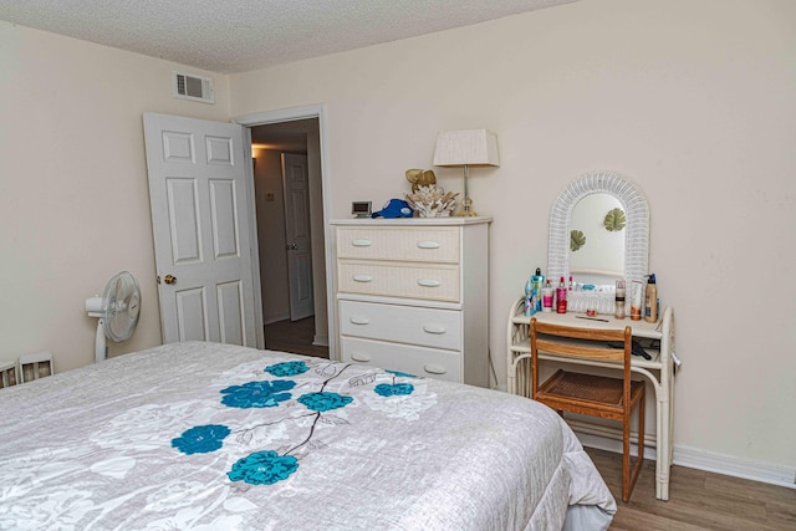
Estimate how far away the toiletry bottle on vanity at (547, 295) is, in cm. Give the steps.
Opposite edges: (547, 278), (547, 311)
Physical span ≈ 18.3 cm
Span in pixels = 311 - 278 = 33 px
Focal length ≈ 510 px
Depth = focal length × physical span / span in pixels = 510 × 18.3 / 33 = 282.8 cm
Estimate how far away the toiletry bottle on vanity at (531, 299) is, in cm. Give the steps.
Opposite edges: (530, 277), (529, 316)
Physical span ≈ 21.2 cm
Span in pixels = √((530 - 529)² + (316 - 277)²) = 39 px
Depth = focal length × physical span / span in pixels = 510 × 21.2 / 39 = 277.2 cm
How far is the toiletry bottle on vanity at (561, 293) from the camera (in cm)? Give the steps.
Opposite edges: (561, 276), (561, 313)
Physical span ≈ 20.4 cm
Span in pixels = 313 - 276 = 37 px
Depth = focal length × physical span / span in pixels = 510 × 20.4 / 37 = 281.2 cm
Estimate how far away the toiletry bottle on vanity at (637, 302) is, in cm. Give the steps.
Opposite edges: (637, 280), (636, 320)
Physical span ≈ 20.4 cm
Span in pixels = √((637 - 636)² + (320 - 280)²) = 40 px
Depth = focal length × physical span / span in pixels = 510 × 20.4 / 40 = 260.1 cm
